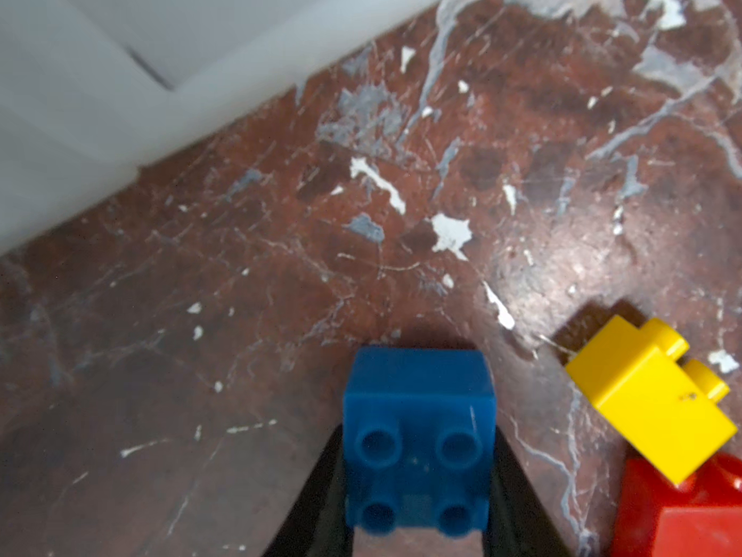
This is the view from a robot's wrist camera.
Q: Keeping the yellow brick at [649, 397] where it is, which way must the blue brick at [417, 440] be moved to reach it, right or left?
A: right
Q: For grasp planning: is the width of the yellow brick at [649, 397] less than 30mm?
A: yes
